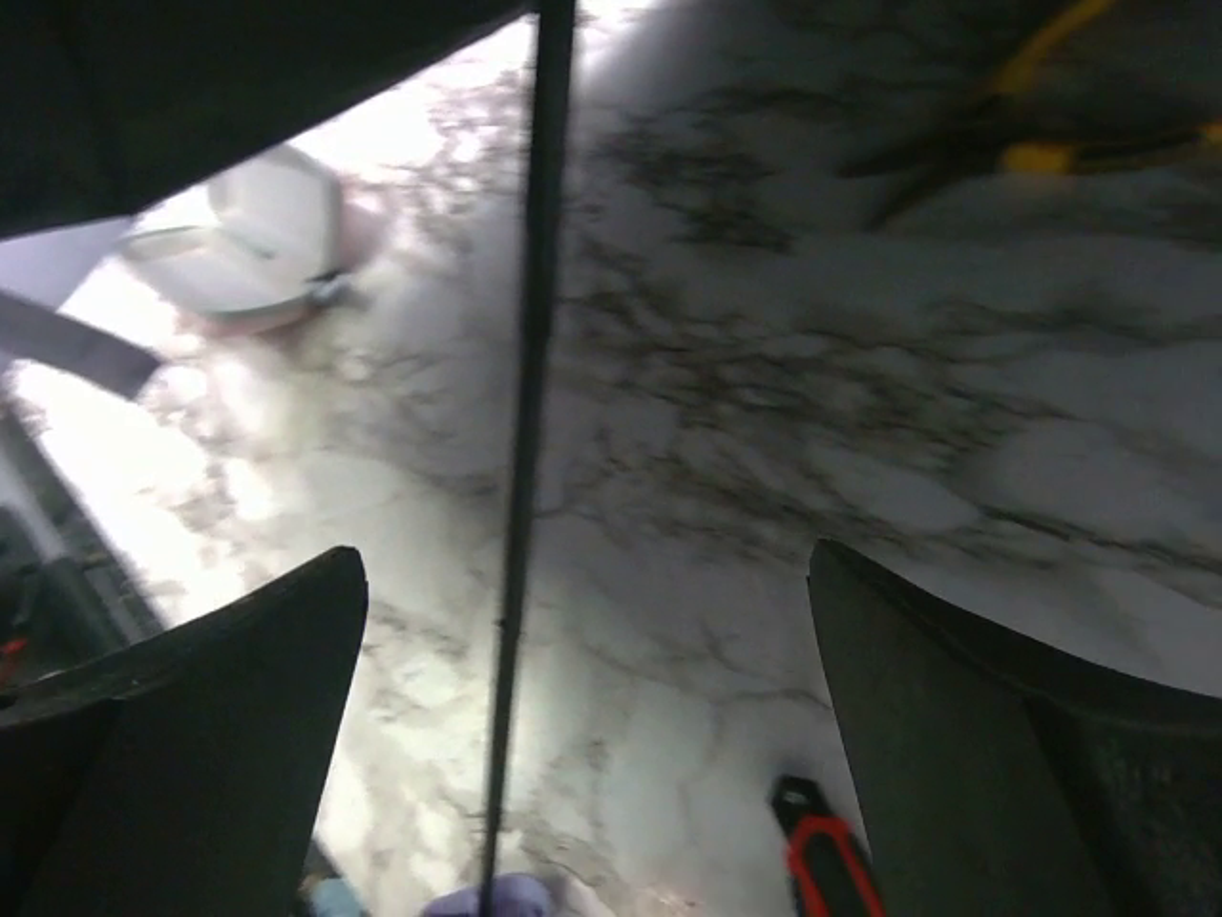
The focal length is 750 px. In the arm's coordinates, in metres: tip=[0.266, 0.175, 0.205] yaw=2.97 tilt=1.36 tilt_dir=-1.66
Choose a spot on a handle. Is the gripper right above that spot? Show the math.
Handle: at (821, 853)
Going straight down, the gripper lands at: (775, 705)
Error right in the picture: about 0.014 m
Error up in the picture: about -0.054 m
Picture right, in the arm's axes = (cos(yaw), sin(yaw)) = (cos(2.97), sin(2.97)) = (-0.985, 0.171)
Picture up, in the arm's axes = (-sin(yaw), cos(yaw)) = (-0.171, -0.985)
Move = error right * picture right + error up * picture up = 0.014 * (-0.985, 0.171) + (-0.054) * (-0.171, -0.985) = (-0.005, 0.056) m
Target = tip + move = (0.266, 0.175) + (-0.005, 0.056) = (0.261, 0.231) m
Length of the move = sqrt((-0.005)^2 + 0.056^2) = 0.056 m
Lined up (within 0.02 m)? 0.056 >= 0.02, so no
